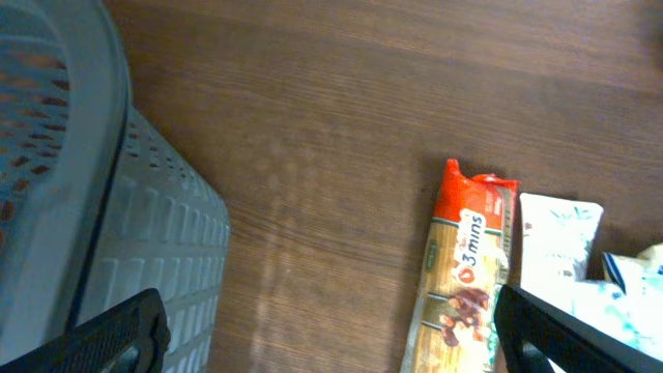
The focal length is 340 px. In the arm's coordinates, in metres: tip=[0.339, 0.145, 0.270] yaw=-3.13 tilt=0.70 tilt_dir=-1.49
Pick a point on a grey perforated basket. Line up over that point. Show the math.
Grey perforated basket: pixel (73, 206)
Spot straight below the gripper: (345, 280)
Gap right in the image ≈ -0.067 m
Gap up in the image ≈ 0.026 m
Image right, in the arm's axes = (cos(yaw), sin(yaw)) = (cos(-3.13), sin(-3.13)) = (-1.000, -0.012)
Image up, in the arm's axes = (-sin(yaw), cos(yaw)) = (0.012, -1.000)
Move = gap right * image right + gap up * image up = -0.067 * (-1.000, -0.012) + 0.026 * (0.012, -1.000) = (0.067, -0.025) m
Goal = tip + move = (0.339, 0.145) + (0.067, -0.025) = (0.406, 0.120) m
Distance to move = sqrt(0.067^2 + (-0.025)^2) = 0.072 m
Already lined up (within 0.02 m)? 0.072 >= 0.02, so no
